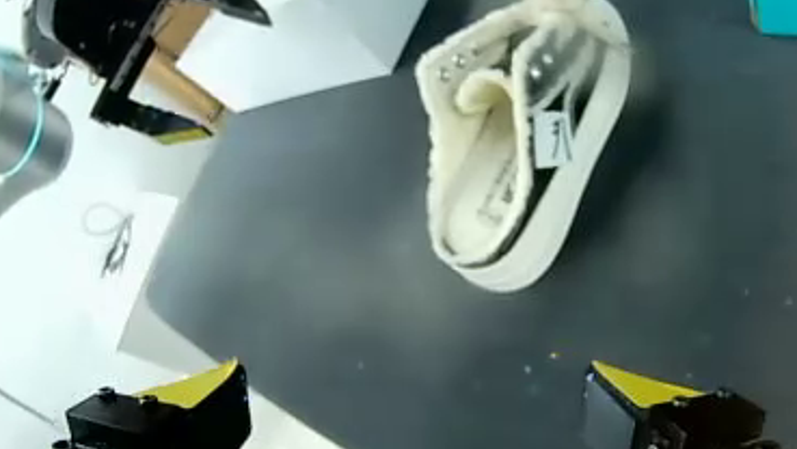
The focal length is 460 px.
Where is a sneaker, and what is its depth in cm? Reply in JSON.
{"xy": [525, 89], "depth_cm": 25.2}
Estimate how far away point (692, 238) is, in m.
0.24
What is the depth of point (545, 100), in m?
0.26
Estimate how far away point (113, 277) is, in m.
1.18
